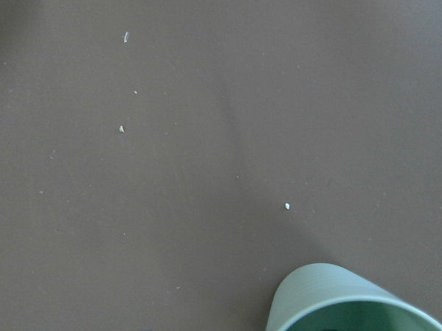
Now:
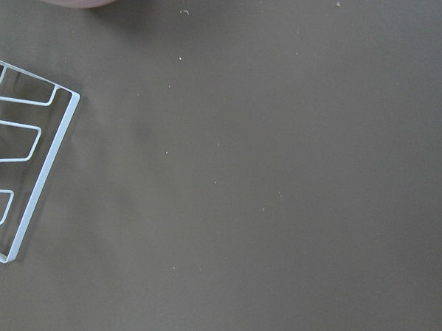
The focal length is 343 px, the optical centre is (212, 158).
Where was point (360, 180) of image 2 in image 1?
out of view
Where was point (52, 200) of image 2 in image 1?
out of view
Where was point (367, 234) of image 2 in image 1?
out of view
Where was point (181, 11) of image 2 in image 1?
out of view
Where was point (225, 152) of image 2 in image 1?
out of view
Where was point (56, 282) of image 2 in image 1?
out of view
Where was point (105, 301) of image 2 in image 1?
out of view
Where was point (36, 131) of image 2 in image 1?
out of view
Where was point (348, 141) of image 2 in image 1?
out of view
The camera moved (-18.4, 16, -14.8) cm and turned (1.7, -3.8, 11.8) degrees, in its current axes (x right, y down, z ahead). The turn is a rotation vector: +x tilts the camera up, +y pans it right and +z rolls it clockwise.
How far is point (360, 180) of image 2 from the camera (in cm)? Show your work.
Same point in image 1: out of view, so can't triangulate
Depth by eye ≈ 35.3 cm
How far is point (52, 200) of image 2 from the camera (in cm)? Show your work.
Same point in image 1: out of view, so can't triangulate
Depth by eye ≈ 41.3 cm
